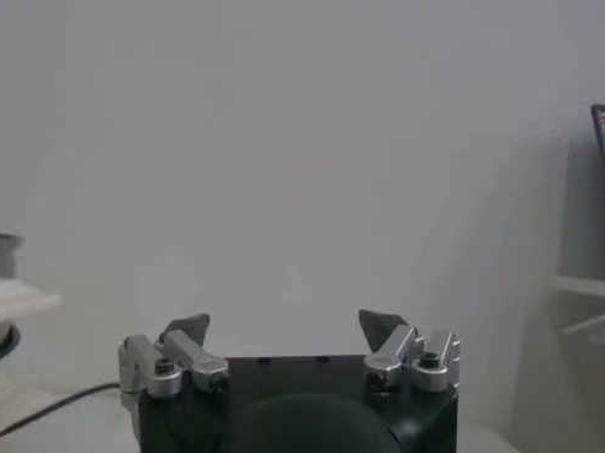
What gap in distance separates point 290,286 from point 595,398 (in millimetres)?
488

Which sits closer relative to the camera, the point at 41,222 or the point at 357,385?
the point at 357,385

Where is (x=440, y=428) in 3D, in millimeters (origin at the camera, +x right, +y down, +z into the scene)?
(47, 69, 140)

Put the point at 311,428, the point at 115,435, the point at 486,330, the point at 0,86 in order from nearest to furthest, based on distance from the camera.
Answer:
the point at 311,428 < the point at 115,435 < the point at 0,86 < the point at 486,330

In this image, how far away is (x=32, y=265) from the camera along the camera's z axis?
51.3 centimetres

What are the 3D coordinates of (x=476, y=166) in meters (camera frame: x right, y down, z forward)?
(0.254, -0.088, 0.616)

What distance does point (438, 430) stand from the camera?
0.138m

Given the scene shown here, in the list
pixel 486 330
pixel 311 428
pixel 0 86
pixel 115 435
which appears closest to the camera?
pixel 311 428

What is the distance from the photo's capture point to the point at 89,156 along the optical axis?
52.7cm

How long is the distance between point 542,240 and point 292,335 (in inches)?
15.68

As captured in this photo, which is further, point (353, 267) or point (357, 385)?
point (353, 267)

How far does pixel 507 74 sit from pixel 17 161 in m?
0.708

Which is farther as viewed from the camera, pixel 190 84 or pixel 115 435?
pixel 190 84

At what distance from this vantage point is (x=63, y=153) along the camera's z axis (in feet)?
1.712

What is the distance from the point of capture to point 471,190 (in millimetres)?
612

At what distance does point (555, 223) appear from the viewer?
0.630 m

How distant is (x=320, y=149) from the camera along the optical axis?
57.8 cm

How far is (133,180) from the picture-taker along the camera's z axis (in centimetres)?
53.5

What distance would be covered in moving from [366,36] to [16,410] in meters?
0.591

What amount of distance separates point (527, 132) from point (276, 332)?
47.7 centimetres

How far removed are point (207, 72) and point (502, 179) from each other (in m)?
0.454

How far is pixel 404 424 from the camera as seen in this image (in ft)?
0.437

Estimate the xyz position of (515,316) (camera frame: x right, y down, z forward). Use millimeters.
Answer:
(312, 133, 612)
